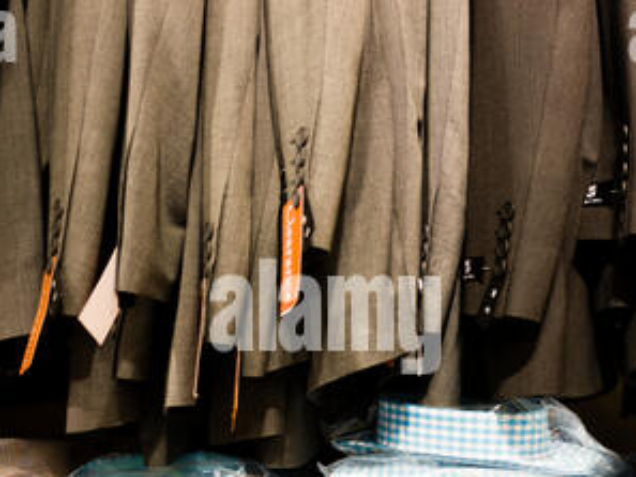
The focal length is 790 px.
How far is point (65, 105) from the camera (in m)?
0.624
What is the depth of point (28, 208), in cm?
61.4
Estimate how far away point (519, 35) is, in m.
0.615
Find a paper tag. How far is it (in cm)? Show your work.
Position in the image: (292, 253)
Edge pixels: (283, 315), (300, 187)
Size in the image = √((300 − 283)² + (315 − 187)²) = 129 px
Actual size ≈ 9.2 cm
Distance = focal length × actual size / size in the image = 790 × 9.2 / 129 = 56.3 cm
